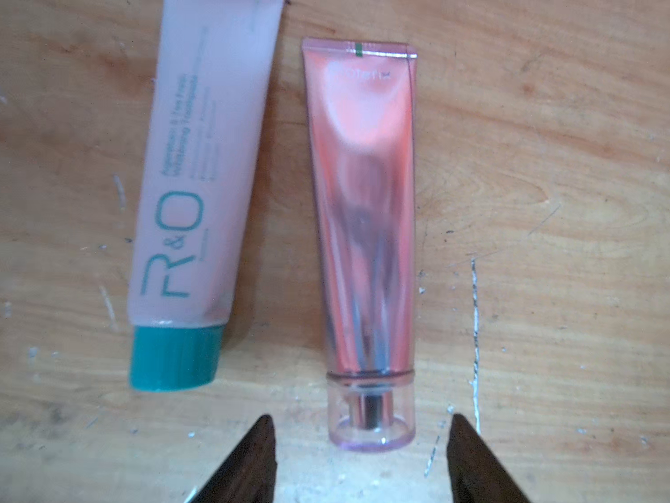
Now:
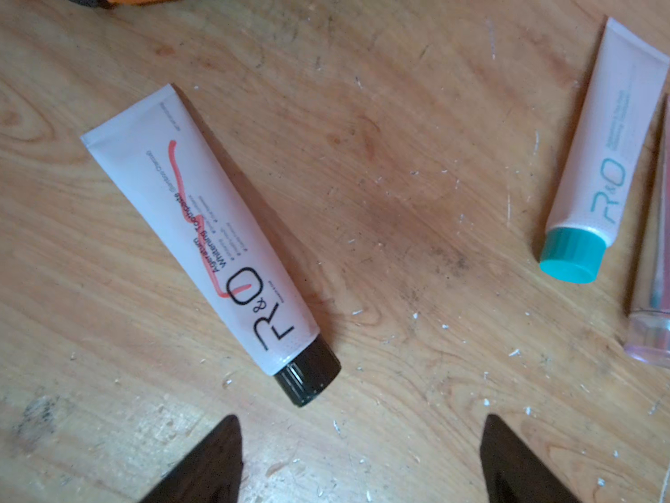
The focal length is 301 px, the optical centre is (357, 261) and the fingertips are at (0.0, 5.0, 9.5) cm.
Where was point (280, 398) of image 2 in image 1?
out of view
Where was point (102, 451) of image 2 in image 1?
out of view
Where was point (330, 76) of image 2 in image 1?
out of view
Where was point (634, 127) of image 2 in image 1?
[213, 122]
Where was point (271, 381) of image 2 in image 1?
out of view
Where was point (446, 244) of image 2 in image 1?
[22, 401]
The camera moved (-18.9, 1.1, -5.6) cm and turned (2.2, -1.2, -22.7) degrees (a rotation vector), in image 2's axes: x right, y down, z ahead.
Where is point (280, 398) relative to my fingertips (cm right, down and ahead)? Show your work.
In image 1: out of view, so can't triangulate
Depth by eye ~ 15.8 cm
Right of the camera ~ -4.0 cm
Down from the camera ~ 6.8 cm
From the fingertips = (right, down, depth) - fingertips = (-4.0, 6.8, 15.8) - (0.0, 5.0, 9.5) = (-4.0, 1.8, 6.3) cm
Would the fingertips close on that exact spot? no
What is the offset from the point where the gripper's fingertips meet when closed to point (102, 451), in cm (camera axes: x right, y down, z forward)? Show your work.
In image 1: out of view, so can't triangulate
Depth by eye ~ 14.5 cm
Right of the camera ~ -12.4 cm
Down from the camera ~ 8.6 cm
From the fingertips = (right, down, depth) - fingertips = (-12.4, 8.6, 14.5) - (0.0, 5.0, 9.5) = (-12.4, 3.6, 5.0) cm
Would the fingertips close on that exact spot? no
